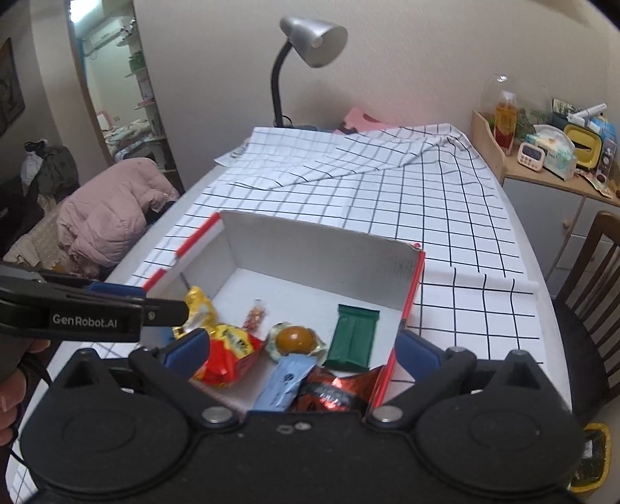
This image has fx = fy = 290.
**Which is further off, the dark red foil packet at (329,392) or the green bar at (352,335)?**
The green bar

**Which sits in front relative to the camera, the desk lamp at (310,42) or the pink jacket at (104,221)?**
The desk lamp

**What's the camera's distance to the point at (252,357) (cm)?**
28.8 centimetres

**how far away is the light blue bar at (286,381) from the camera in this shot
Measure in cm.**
27.2 centimetres

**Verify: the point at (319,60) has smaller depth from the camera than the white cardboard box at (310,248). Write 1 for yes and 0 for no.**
0

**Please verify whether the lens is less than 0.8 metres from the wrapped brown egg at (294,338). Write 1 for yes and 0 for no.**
1

